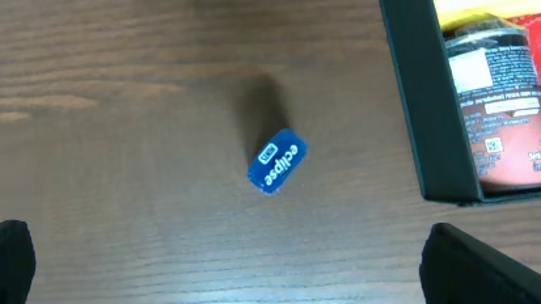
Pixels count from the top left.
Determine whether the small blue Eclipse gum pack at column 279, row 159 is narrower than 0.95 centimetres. no
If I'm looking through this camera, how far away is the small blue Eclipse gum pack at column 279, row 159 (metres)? 0.254 metres
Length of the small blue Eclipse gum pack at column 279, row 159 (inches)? 1.5 inches
